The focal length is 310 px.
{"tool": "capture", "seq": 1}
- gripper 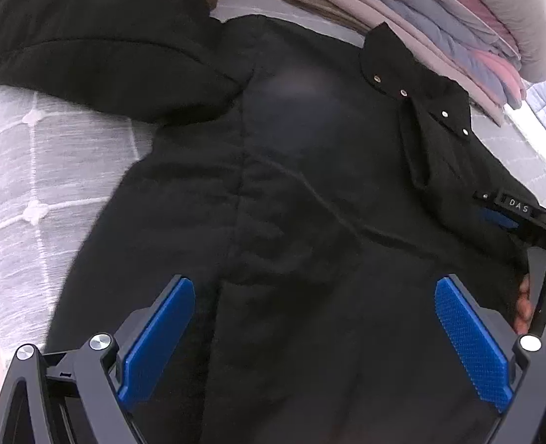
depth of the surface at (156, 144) Roughly 16.9 cm from the viewpoint.
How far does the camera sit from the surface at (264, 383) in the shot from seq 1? I'd estimate 14.7 cm.
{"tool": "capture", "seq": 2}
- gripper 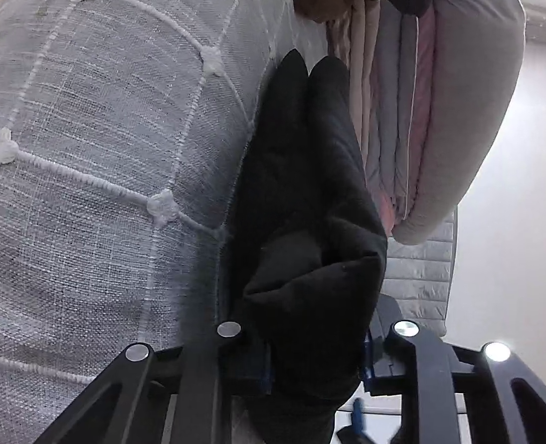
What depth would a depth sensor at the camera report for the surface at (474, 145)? Roughly 58.1 cm from the viewpoint.
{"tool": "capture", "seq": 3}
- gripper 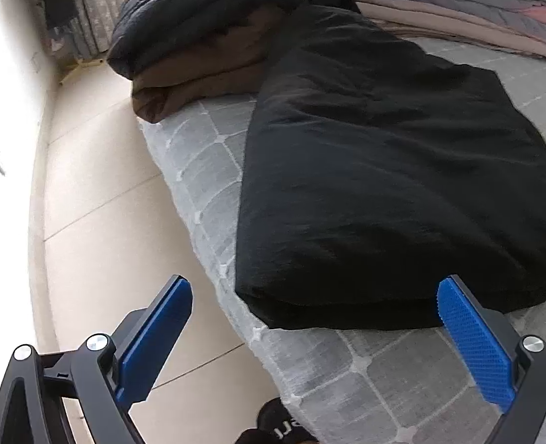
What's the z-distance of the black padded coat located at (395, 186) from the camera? About 15.5 cm from the camera.
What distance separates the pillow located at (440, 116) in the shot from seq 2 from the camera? Its depth is about 56.4 cm.
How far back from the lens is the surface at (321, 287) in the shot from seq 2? That's 8.8 cm.
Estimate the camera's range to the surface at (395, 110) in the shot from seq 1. 35.4 cm, roughly.
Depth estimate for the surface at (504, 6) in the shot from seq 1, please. It's about 39.4 cm away.
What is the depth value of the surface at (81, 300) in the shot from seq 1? It's 11.9 cm away.
